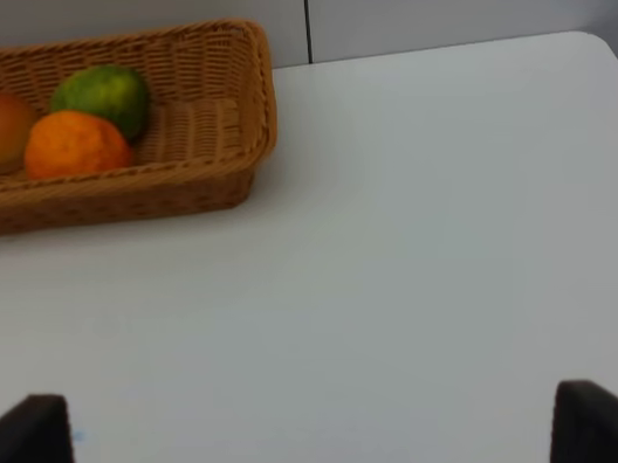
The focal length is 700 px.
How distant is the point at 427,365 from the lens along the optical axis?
43.8 centimetres

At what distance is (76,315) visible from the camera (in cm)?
49.0

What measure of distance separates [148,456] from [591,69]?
0.493m

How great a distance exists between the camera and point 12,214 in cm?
51.8

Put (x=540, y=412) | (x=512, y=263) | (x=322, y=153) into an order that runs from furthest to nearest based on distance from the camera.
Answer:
(x=322, y=153) → (x=512, y=263) → (x=540, y=412)

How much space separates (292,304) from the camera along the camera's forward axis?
480 millimetres

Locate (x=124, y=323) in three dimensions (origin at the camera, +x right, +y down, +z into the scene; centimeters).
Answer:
(-12.7, 6.3, 48.0)

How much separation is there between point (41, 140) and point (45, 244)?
8.4 cm

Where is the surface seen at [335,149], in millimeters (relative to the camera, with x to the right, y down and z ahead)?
(22, -69, 592)

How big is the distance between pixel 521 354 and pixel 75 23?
450mm

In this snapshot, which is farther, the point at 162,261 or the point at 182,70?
the point at 182,70

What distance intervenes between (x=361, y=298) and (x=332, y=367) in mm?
58

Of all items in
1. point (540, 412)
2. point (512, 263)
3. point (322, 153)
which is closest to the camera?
point (540, 412)

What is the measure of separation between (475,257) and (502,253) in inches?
0.74

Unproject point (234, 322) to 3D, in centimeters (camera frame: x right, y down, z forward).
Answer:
(-5.0, 6.1, 47.4)

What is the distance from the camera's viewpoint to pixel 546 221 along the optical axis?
514mm

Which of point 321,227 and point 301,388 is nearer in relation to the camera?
point 301,388

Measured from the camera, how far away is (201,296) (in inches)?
19.38

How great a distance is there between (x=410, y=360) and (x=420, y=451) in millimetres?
60

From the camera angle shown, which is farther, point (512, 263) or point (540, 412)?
point (512, 263)

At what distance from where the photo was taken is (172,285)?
501 millimetres

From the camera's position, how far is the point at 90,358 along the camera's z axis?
0.462m

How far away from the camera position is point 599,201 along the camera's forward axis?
52.4 centimetres
